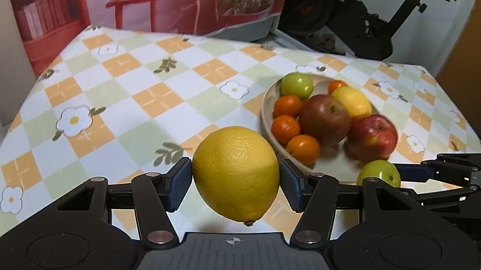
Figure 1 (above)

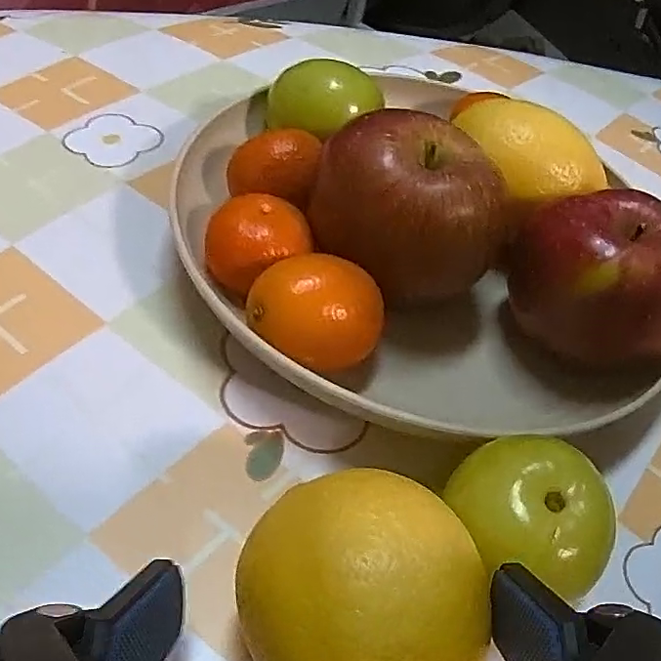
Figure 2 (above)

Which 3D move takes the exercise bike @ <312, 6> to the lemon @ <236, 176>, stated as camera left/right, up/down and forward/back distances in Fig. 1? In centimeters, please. 44.4 centimeters to the left; 58.8 centimeters down; 116.8 centimeters back
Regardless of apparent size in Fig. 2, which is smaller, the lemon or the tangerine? The tangerine
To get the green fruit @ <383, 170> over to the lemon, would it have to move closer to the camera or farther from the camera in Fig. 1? Closer
